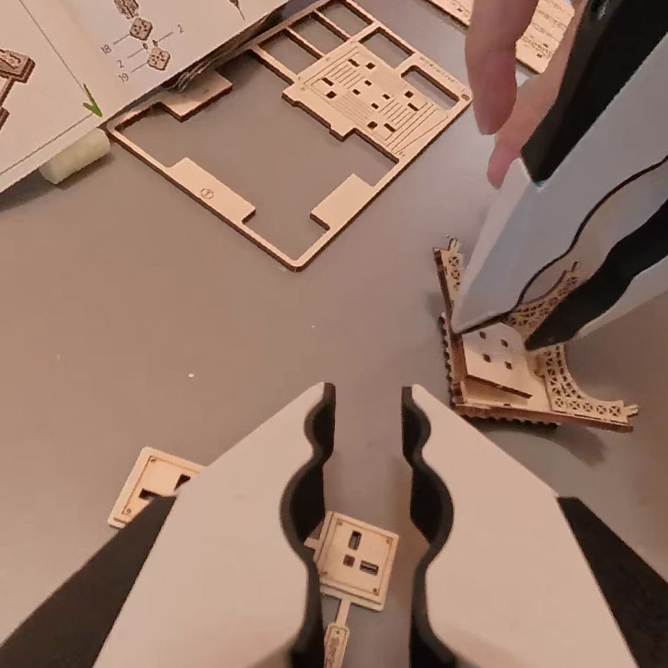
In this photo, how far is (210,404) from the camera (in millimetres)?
182

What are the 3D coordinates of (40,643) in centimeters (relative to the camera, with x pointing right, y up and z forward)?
(-3.8, -4.0, 6.6)

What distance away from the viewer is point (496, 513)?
86 millimetres

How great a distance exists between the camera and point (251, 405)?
185 mm

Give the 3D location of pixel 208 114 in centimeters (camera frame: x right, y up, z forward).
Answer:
(-5.1, 8.4, 25.8)

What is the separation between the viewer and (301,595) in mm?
71

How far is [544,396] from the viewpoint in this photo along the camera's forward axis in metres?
0.203

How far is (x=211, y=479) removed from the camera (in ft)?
0.322

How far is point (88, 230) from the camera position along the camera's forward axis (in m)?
0.208

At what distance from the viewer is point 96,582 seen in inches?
2.98

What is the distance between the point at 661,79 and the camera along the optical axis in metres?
0.134
